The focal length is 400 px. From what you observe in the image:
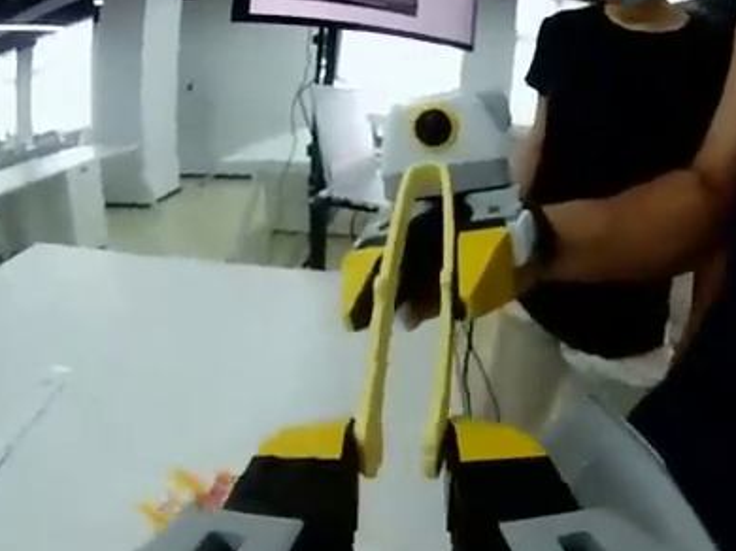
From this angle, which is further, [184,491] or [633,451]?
[184,491]

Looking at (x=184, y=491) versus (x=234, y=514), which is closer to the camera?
(x=234, y=514)

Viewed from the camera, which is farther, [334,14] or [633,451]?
[334,14]

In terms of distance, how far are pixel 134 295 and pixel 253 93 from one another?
4.349 m

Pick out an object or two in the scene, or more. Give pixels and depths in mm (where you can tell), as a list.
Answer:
- black shirt [625,148]: 454 mm
- thin strip [12,438]
- white table [117,355]: 546 mm

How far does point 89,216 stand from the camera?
8.279 feet

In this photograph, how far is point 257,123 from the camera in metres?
4.478

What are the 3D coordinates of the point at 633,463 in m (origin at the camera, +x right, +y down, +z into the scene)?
(0.201, 0.151, 0.234)

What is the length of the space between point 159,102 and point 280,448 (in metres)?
4.591

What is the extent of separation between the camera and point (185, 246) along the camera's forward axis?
2829mm

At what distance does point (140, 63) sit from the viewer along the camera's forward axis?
3185mm

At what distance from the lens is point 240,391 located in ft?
1.682

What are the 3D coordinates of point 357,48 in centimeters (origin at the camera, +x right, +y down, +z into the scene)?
(-15.3, -257.4, 401.3)

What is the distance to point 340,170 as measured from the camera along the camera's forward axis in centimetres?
92.6

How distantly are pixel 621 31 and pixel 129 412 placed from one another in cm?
87.7

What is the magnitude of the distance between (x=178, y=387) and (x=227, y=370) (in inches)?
3.13

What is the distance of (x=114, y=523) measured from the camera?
29.4 centimetres

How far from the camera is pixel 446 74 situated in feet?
13.332
